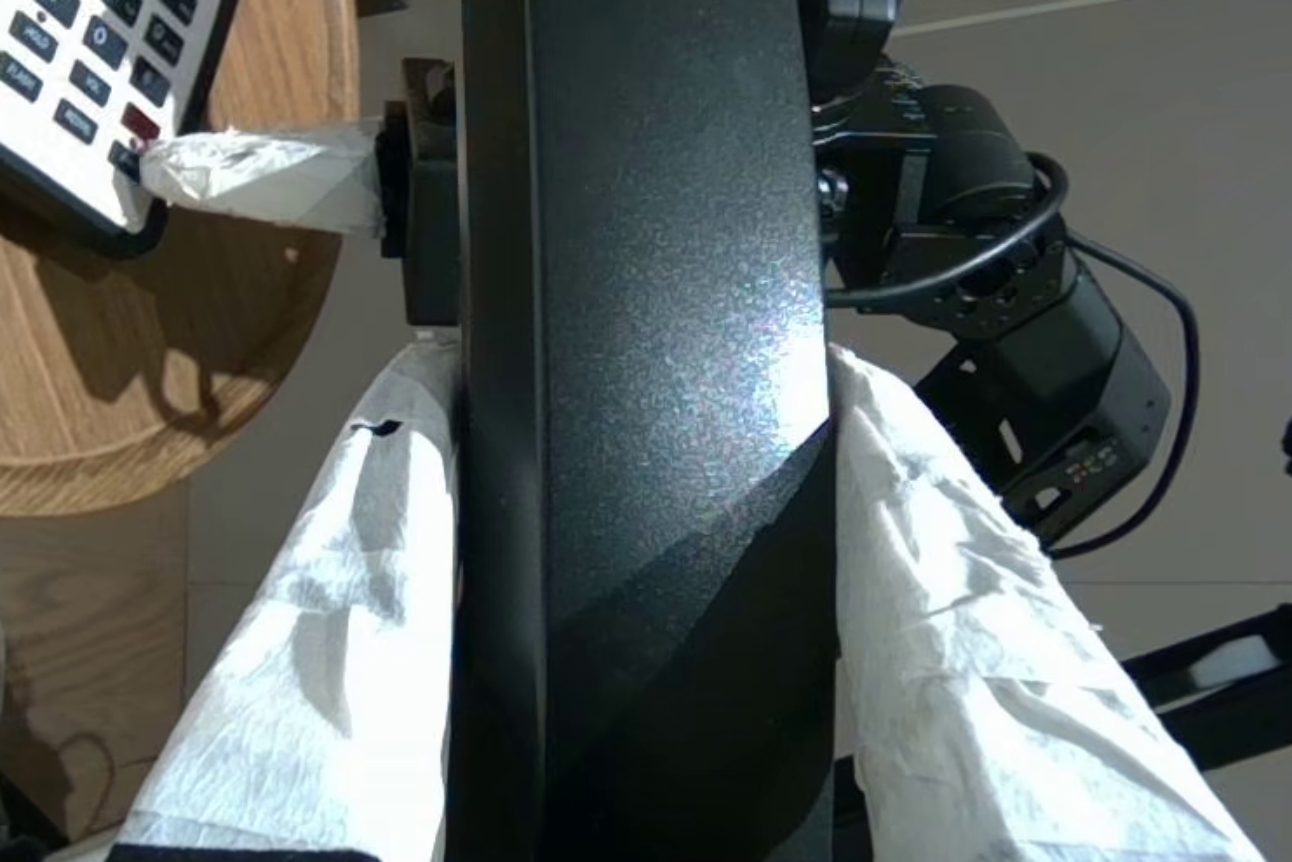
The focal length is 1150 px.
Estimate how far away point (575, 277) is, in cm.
9.4
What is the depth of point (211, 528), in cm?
130.7
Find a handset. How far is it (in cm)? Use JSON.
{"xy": [634, 143], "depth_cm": 9.7}
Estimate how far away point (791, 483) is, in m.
0.10
